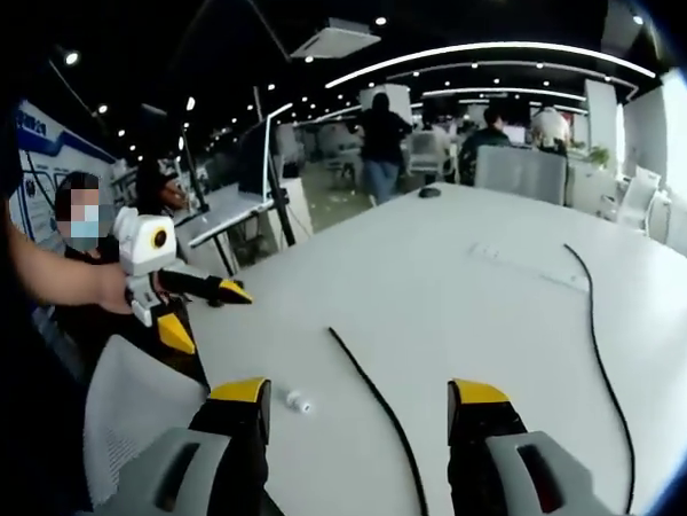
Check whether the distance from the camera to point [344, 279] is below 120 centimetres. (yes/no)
yes
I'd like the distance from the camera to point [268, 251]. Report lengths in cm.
241.3 centimetres
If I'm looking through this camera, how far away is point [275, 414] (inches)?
10.2 inches
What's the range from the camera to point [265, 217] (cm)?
212.2 centimetres
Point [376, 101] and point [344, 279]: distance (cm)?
257.8 centimetres
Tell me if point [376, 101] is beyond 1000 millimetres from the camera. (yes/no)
yes
